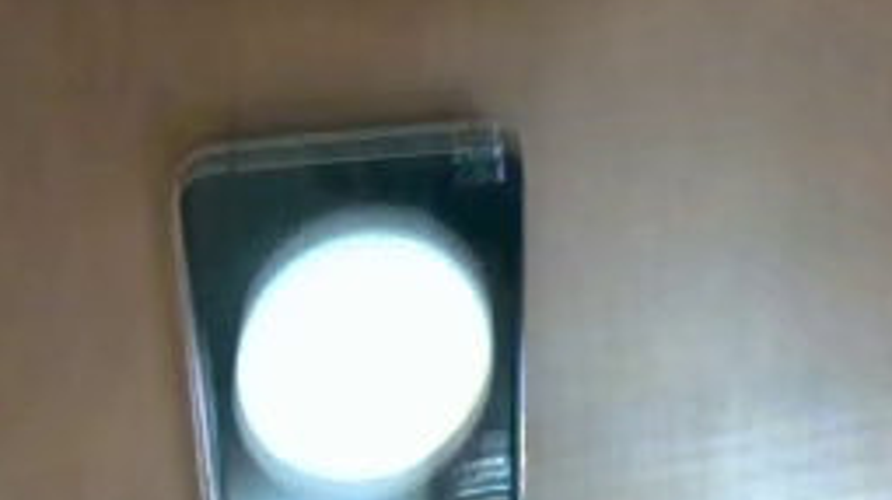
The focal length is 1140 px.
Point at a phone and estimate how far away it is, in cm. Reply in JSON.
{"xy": [344, 225], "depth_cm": 22.6}
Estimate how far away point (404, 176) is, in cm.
22.8
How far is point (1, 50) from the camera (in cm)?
19.5
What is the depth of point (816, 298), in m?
0.293
